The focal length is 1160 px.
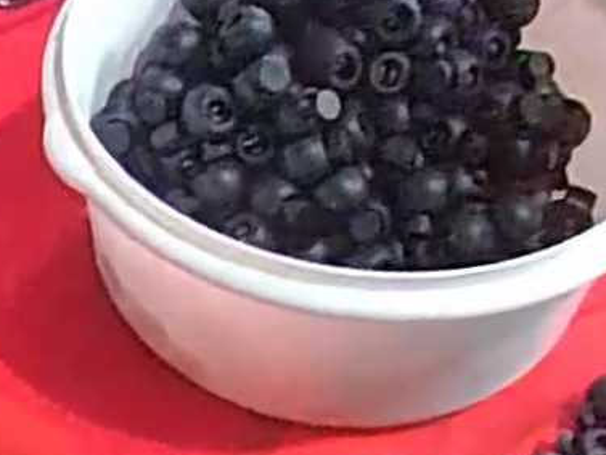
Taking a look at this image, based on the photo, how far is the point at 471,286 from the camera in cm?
26.3

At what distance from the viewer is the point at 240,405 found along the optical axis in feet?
1.044

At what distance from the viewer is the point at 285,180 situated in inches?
12.84

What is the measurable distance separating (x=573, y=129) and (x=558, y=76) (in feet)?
0.054

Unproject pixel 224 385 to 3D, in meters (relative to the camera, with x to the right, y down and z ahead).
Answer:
(-0.021, 0.043, 0.314)

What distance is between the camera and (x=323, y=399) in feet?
0.995

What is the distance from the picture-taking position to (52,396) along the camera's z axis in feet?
1.040

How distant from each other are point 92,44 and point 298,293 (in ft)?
0.391

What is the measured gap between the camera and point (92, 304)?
0.340 meters

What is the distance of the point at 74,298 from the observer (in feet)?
1.124

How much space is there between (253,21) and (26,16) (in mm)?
123

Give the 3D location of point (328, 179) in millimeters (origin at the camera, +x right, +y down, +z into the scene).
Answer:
(7, -13, 321)

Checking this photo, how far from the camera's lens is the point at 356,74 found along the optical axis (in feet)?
1.107

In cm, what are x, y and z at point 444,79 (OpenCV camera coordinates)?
(3.9, -4.1, 34.0)

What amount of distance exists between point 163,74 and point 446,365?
4.67 inches

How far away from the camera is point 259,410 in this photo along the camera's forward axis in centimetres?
31.4
